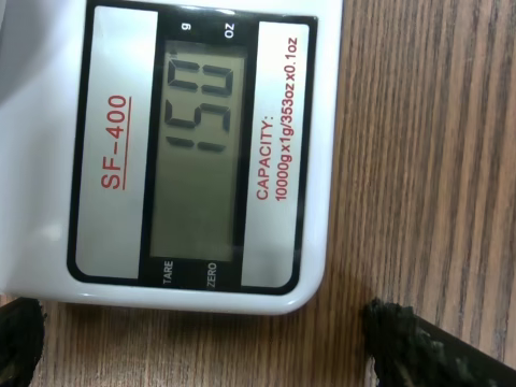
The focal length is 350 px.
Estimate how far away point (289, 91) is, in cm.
8.5
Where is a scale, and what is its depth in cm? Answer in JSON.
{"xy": [130, 192], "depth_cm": 8.4}
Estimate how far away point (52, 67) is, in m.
0.08
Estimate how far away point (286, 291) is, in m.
0.09
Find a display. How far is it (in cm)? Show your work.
Location: (202, 105)
Opposite edges: (190, 258), (206, 44)
Size in pixels = √((206 − 190)² + (258 − 44)²) = 215 px
Physical size ≈ 5.2 cm
Distance from the camera = focal length × physical size ÷ size in pixels = 350 × 5.2 ÷ 215 = 8.5 cm
